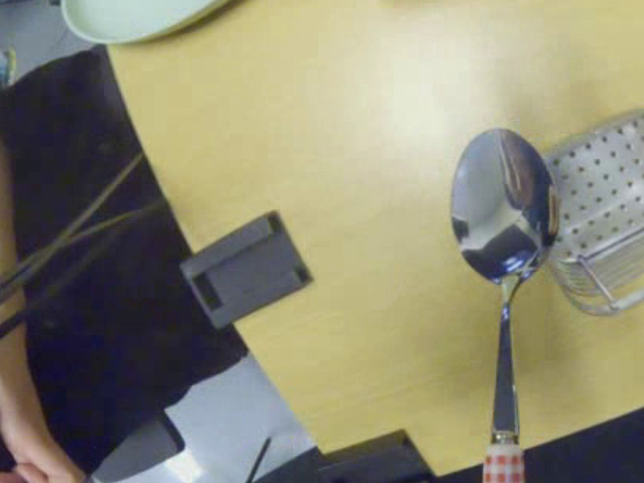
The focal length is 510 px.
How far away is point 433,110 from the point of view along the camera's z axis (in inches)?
11.31

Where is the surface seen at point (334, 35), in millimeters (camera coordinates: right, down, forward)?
(-4, -148, 295)

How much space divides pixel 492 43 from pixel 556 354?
9.17 inches

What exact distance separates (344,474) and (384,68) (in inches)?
12.45

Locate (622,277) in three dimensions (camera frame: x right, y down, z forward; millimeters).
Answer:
(176, 20, 262)

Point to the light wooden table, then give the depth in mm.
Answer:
[370,120], 299 mm

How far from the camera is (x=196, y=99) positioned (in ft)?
1.056

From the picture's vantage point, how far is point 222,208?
333 mm

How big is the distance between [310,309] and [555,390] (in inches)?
6.95

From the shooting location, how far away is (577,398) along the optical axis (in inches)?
11.68

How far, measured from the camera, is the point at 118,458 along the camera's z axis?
538mm

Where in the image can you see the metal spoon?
(503, 386)

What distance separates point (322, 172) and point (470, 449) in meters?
0.239

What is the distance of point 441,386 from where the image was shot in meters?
0.317

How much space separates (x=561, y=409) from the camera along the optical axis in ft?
0.986

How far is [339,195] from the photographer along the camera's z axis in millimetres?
312
